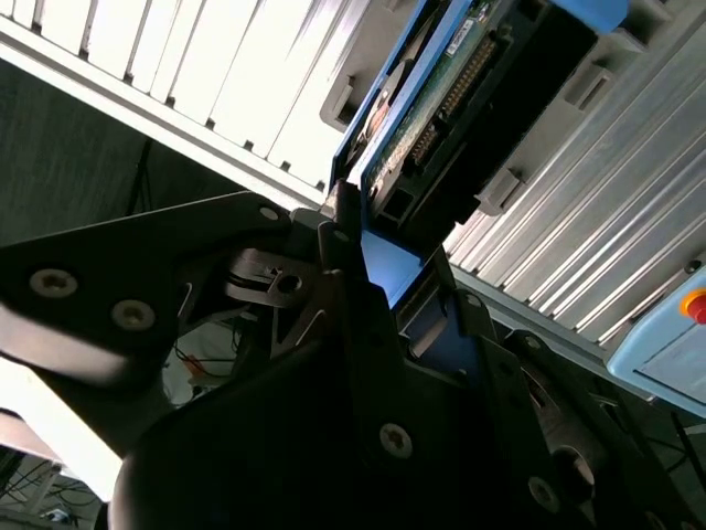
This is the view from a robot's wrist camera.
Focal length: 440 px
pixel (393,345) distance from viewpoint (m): 0.085
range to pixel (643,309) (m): 0.514
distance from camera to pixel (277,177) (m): 0.438
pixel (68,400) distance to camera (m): 0.064
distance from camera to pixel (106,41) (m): 0.375
